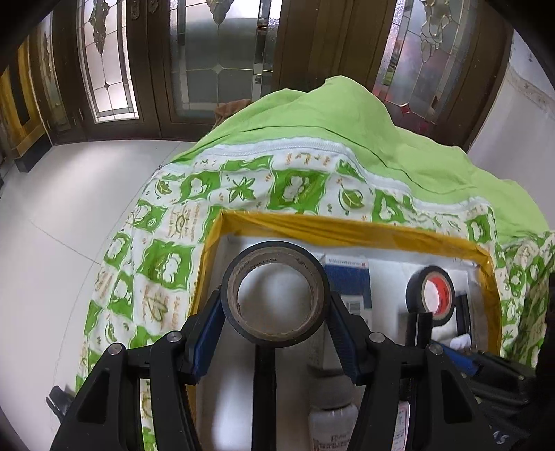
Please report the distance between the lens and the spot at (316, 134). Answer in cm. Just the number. 16
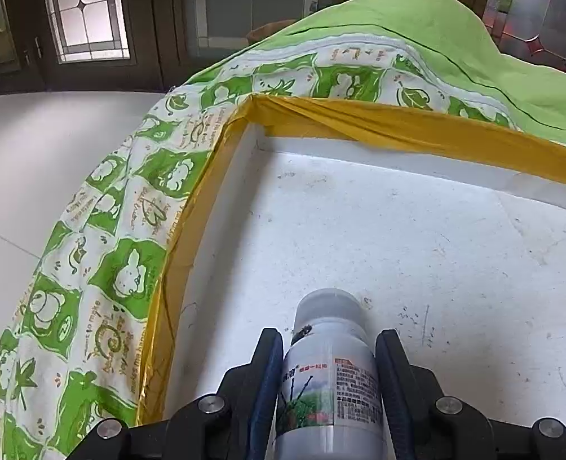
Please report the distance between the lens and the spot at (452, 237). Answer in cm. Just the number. 18
